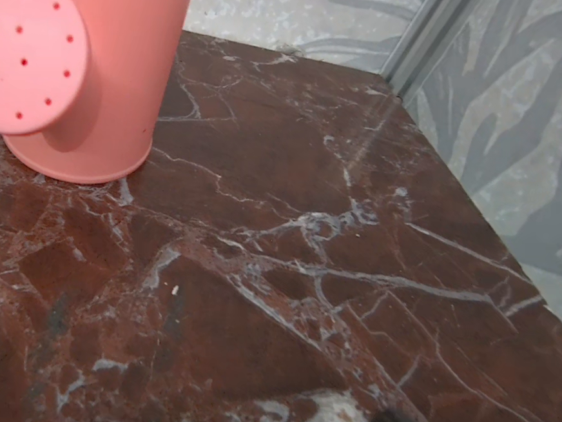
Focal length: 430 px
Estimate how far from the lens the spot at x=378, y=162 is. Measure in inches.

14.8 inches

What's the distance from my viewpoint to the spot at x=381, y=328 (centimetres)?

26.0 centimetres

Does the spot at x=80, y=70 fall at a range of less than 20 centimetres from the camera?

yes

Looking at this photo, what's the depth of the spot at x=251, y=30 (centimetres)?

47.7 centimetres

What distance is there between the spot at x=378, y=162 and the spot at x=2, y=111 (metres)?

0.312 metres

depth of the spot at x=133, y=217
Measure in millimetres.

228 millimetres

